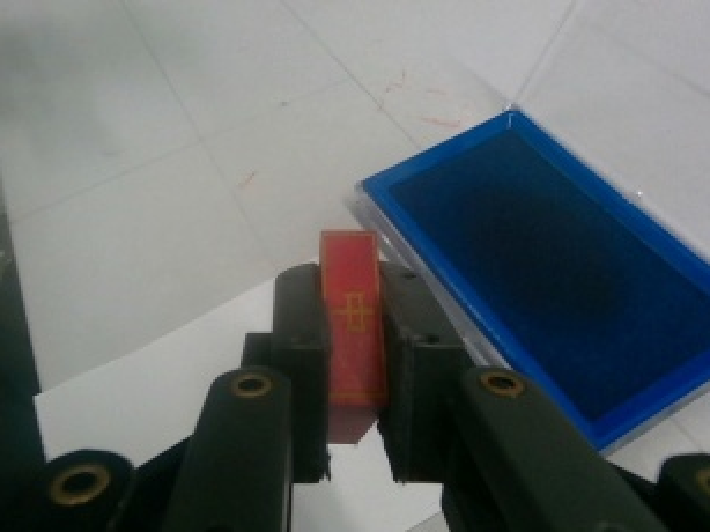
Query: how long is the blue tray
Round it.
Result: approximately 5 in
